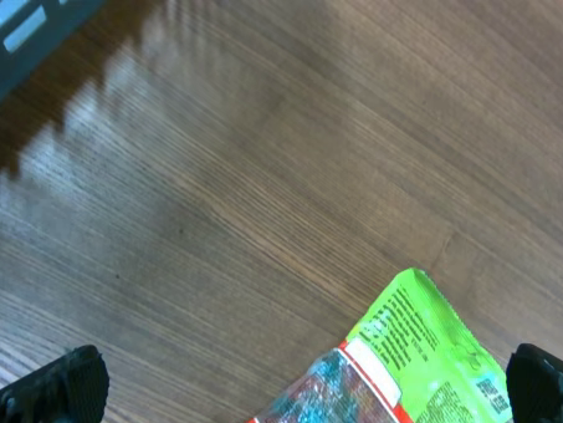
For the fingers to line up with the green snack packet, the hand should shift sixty-three millimetres to the right.
Depth-wise, along the approach, the green snack packet lies in front of the fingers by one hundred fifteen millimetres.
In image space, the end effector points at the green snack packet after moving down.
